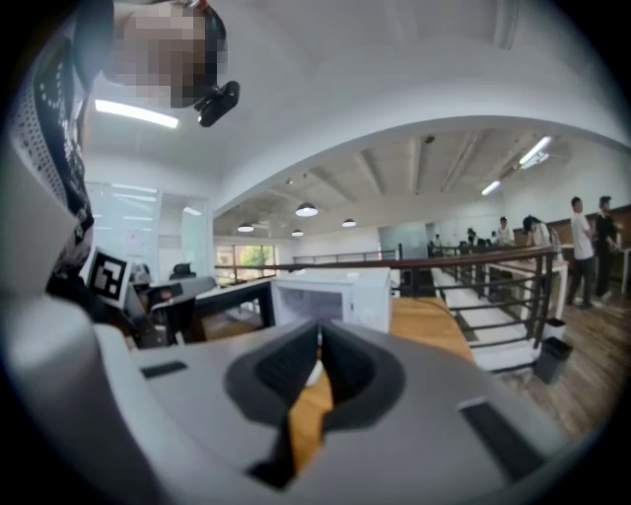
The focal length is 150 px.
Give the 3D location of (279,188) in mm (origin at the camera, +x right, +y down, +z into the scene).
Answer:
(-1177, -1800, 4163)

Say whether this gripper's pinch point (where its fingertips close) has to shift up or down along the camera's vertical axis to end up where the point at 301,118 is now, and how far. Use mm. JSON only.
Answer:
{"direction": "up", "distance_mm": 1682}

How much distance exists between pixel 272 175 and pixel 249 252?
4034 millimetres

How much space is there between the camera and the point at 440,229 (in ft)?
12.735

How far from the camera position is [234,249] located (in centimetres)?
487.6

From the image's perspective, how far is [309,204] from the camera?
10.807 ft

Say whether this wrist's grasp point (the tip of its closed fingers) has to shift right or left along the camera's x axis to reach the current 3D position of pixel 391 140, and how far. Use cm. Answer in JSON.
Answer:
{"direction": "right", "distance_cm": 68.2}

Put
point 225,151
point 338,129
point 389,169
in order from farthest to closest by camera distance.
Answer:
point 389,169, point 225,151, point 338,129

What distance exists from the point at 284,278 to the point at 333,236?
5.046 m

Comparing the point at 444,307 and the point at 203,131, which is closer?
the point at 444,307

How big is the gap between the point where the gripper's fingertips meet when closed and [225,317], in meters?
0.427

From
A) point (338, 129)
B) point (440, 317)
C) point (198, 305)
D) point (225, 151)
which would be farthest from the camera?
point (225, 151)

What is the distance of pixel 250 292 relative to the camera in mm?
473

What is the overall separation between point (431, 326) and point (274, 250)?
213.07 inches

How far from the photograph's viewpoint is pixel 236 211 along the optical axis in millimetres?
4919

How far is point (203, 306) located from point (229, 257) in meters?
5.300

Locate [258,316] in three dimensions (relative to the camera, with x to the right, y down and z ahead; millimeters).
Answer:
(-225, 250, 507)

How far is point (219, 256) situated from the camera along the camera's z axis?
4.521 m

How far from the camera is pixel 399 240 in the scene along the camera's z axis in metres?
4.619

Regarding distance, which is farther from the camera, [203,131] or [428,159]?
[428,159]

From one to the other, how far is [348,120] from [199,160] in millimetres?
2977

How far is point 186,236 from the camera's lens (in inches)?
105.18

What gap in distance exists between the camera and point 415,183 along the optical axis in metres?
3.806

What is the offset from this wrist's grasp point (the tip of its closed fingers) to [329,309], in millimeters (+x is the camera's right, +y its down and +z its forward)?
(60, 243, 598)

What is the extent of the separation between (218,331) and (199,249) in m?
3.036

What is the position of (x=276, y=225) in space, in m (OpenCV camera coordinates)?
(-1.656, -0.936, 5.622)

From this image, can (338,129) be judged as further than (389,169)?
No
